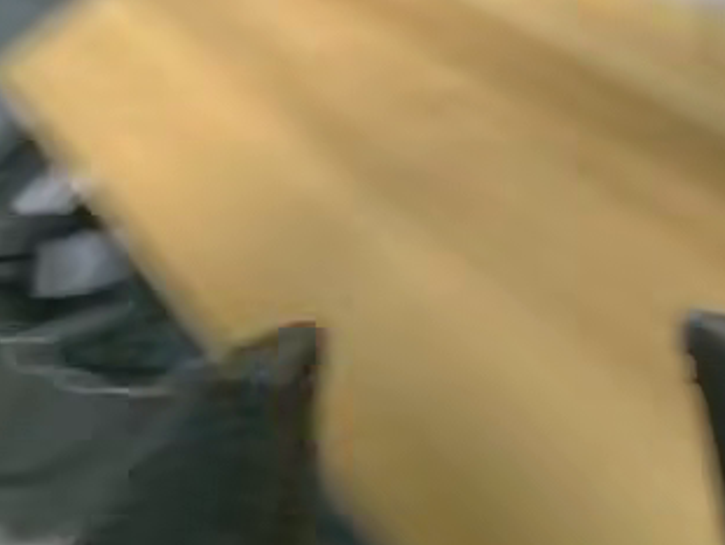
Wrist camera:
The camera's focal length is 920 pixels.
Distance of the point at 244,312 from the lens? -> approximately 44.1 centimetres
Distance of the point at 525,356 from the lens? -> approximately 37.3 centimetres
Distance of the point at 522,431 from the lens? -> approximately 35.5 centimetres
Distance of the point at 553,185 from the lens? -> approximately 41.8 centimetres
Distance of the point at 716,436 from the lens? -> approximately 9.0 centimetres
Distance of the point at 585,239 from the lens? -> approximately 39.5 centimetres
